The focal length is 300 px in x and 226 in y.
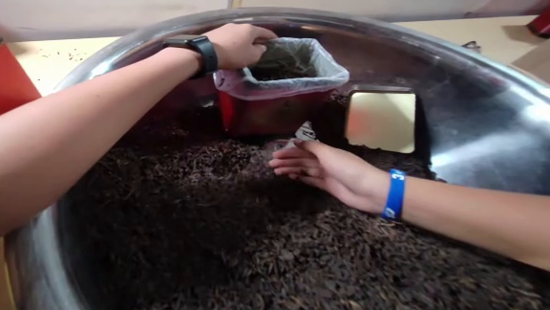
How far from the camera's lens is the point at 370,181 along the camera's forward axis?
0.358 m

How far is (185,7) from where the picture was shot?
55.5 cm

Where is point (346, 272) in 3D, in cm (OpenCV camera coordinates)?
(5.3, 12.2, 32.8)

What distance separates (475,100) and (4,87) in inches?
25.41

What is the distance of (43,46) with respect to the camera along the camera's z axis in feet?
1.561

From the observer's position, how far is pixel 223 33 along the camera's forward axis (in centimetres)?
29.5

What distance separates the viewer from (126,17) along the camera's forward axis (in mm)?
526

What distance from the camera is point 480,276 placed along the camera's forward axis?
0.366 metres

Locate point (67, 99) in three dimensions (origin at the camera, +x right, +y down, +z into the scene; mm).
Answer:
(-148, -47, 188)

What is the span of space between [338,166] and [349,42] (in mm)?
300

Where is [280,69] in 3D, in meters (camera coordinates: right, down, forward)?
(0.013, -0.162, 0.429)

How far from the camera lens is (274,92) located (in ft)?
1.128

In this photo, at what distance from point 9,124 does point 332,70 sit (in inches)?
13.52

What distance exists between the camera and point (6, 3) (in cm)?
40.1

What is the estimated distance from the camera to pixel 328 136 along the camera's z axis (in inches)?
20.68

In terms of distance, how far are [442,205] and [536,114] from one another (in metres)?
0.220

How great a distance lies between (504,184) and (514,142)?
0.071 meters

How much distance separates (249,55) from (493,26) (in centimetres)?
102.3
